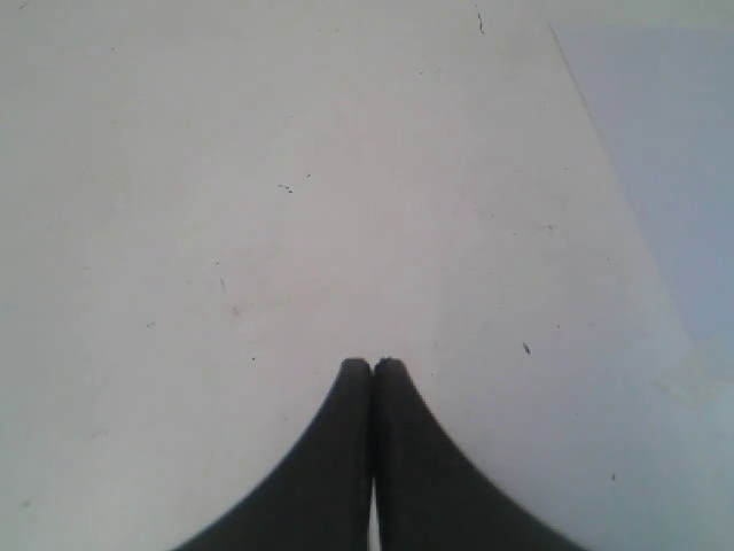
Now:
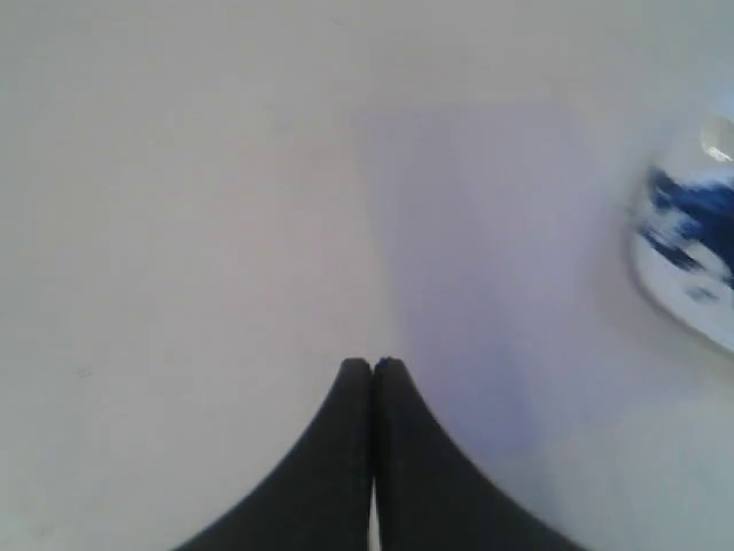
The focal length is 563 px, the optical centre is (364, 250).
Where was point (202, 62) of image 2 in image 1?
out of view
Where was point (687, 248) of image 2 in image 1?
out of view
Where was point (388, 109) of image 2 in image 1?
[608, 25]
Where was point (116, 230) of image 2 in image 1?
[320, 80]
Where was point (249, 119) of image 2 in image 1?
[458, 18]
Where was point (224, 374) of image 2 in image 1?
[419, 212]
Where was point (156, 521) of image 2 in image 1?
[334, 330]
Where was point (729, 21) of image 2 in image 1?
out of view
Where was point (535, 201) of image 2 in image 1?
out of view
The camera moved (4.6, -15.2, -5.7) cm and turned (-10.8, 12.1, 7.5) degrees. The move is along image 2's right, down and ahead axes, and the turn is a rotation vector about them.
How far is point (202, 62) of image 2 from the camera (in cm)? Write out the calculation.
In image 1: out of view, so can't triangulate
Depth ≈ 47.2 cm
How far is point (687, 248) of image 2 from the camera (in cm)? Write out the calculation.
In image 1: out of view, so can't triangulate
Depth ≈ 45.7 cm
